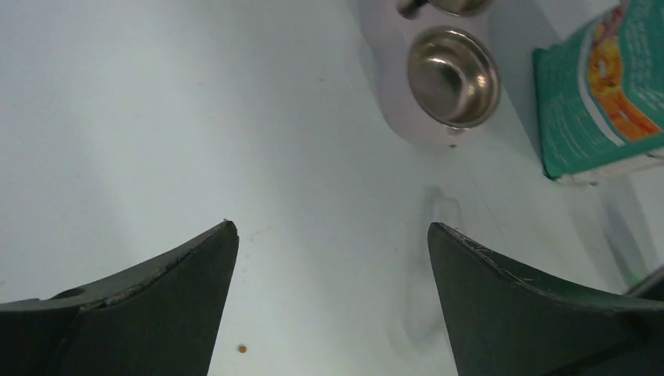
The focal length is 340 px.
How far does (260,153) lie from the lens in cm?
39.3

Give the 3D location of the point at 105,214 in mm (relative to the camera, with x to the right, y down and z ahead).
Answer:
(-236, 26, 344)

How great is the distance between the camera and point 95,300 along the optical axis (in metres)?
0.067

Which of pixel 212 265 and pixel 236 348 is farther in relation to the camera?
pixel 236 348

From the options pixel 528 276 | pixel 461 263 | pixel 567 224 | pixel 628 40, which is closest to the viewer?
pixel 528 276

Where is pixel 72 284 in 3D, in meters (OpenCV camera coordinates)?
(-0.258, 0.094, 0.328)

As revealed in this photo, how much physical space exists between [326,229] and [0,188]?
328mm

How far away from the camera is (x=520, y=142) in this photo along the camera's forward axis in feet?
1.619

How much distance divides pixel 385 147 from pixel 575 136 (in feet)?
0.794

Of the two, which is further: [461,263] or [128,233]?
[128,233]

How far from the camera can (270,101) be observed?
1.327 ft

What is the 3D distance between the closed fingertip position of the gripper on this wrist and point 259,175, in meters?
0.256

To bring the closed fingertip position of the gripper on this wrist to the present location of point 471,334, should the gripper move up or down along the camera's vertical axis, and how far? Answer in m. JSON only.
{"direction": "down", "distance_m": 0.026}

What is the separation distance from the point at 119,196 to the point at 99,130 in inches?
2.90

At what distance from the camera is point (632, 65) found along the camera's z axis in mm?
340

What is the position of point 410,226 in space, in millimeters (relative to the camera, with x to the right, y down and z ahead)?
(97, 48, 430)

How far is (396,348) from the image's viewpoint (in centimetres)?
40.4

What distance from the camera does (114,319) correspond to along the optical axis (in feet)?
0.222

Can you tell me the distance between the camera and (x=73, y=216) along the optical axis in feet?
1.104

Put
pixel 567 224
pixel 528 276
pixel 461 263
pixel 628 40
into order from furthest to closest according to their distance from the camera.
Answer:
pixel 567 224 > pixel 628 40 > pixel 461 263 > pixel 528 276

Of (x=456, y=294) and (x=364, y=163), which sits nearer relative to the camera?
(x=456, y=294)

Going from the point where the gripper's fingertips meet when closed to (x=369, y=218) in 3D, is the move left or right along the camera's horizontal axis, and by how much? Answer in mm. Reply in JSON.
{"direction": "right", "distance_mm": 45}

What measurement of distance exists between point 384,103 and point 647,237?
49.0cm

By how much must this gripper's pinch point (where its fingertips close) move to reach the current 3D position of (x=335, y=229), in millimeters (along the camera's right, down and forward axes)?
(4, 30, 254)

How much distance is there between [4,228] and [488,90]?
0.556 m

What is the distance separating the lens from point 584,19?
1.850 feet

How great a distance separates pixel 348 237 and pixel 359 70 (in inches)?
8.55
